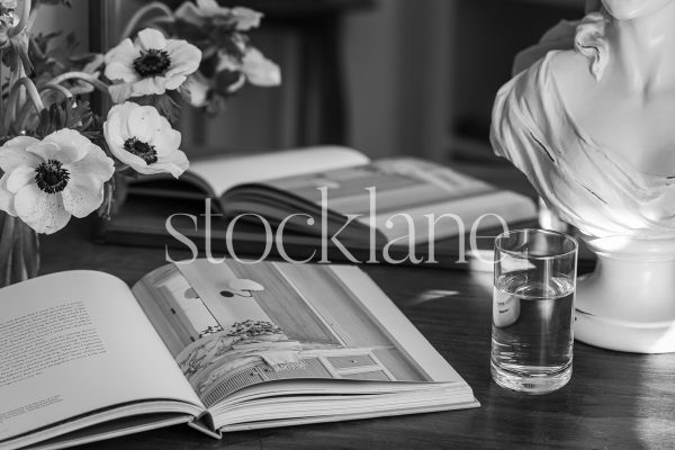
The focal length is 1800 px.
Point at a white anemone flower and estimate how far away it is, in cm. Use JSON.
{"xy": [150, 65], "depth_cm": 142.9}
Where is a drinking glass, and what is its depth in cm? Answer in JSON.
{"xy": [533, 309], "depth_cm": 132.0}
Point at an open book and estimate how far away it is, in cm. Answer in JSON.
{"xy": [343, 194], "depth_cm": 168.3}
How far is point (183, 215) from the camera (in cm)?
168.6
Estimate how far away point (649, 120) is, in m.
1.38
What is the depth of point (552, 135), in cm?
140.0
